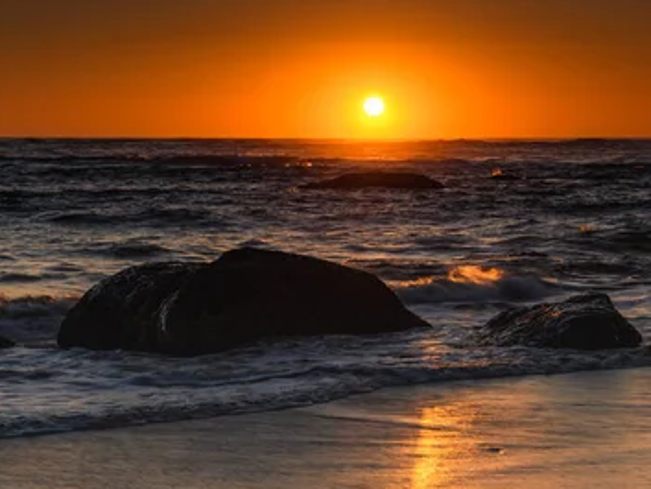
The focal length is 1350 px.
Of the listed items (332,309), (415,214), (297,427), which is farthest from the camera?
(415,214)

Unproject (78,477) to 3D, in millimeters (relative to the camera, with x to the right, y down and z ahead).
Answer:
(-1306, 1229, 7176)

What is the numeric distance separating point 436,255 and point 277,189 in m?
28.6

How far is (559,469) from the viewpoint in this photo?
280 inches

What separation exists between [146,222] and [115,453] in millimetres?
24999

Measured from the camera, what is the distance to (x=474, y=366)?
11.1m

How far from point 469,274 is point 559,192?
3110cm

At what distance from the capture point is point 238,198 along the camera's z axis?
146 feet

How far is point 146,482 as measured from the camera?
703 centimetres

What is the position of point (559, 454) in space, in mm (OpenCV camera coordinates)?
(1314, 1180, 7545)

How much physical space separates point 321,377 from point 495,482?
3825mm

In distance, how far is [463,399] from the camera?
9.70 m

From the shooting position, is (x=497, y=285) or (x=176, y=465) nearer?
(x=176, y=465)

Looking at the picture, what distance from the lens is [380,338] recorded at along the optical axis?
42.0 feet

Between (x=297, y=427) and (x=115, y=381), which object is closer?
(x=297, y=427)

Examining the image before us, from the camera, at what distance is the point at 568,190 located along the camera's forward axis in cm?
5090

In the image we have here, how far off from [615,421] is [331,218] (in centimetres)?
2616

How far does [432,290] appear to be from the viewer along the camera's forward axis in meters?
17.2

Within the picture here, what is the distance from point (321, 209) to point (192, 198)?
6.98 m

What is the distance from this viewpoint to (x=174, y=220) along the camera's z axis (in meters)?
33.5

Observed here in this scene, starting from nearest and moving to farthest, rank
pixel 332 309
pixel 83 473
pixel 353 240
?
pixel 83 473 < pixel 332 309 < pixel 353 240

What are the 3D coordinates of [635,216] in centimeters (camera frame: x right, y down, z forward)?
(833, -74, 3613)
